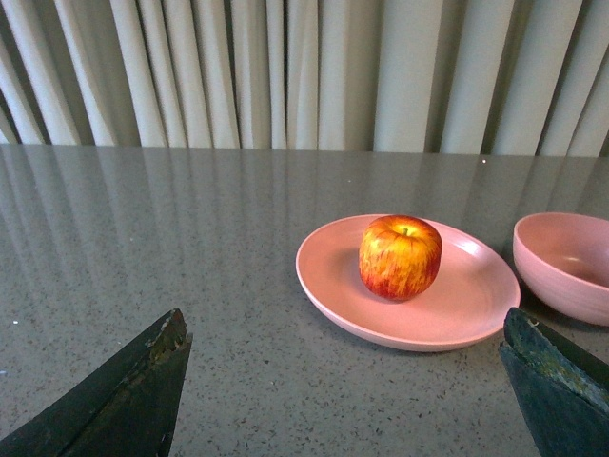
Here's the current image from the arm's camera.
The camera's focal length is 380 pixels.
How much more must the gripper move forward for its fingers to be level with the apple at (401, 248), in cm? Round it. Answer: 17 centimeters
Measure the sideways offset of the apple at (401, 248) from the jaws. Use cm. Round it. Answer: right by 7 centimeters
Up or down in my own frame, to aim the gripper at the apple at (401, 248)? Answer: down
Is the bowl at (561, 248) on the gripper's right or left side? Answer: right
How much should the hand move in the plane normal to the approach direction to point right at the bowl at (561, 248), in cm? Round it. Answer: right by 25 centimeters, down by 13 centimeters
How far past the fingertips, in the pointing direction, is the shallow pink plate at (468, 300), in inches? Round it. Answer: 7 inches
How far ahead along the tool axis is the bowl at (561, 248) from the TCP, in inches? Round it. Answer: 10 inches
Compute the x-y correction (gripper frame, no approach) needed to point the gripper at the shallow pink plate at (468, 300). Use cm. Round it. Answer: right by 14 centimeters, down by 15 centimeters
